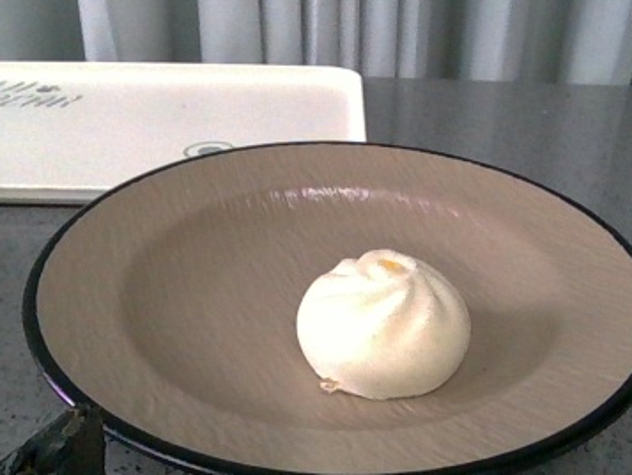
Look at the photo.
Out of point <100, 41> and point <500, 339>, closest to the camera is point <500, 339>.
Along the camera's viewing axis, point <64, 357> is 21.0 centimetres out.
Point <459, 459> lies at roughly 17.8 centimetres from the camera.
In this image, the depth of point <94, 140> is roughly 50.4 centimetres.
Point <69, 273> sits 25.3 centimetres from the camera.
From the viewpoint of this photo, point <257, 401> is 24.6 centimetres away.
